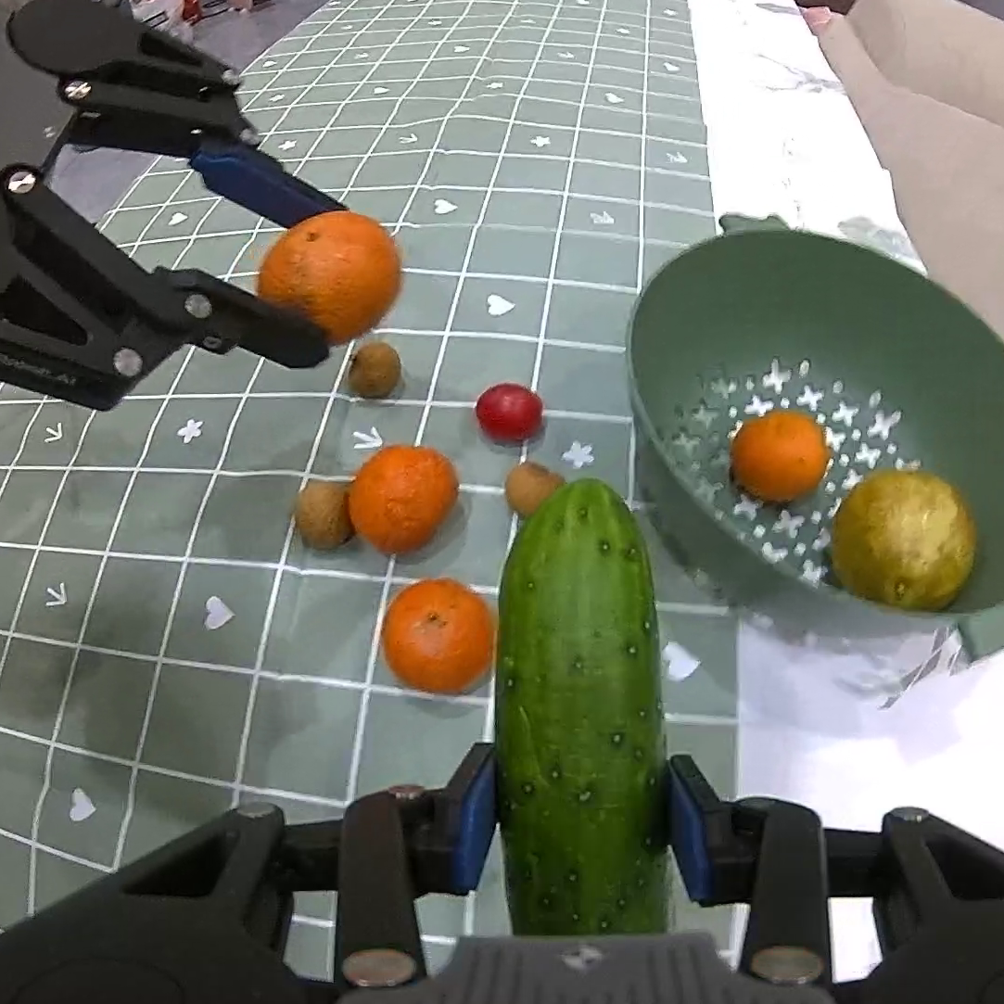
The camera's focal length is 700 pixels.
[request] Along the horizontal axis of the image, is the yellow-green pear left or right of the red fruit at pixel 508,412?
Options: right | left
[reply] right
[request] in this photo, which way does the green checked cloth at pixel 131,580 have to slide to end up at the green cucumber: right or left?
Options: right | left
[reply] right
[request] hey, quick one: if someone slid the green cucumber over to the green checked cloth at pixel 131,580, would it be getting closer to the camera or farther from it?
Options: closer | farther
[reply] farther
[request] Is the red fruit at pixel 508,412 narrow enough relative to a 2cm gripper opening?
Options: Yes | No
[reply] No
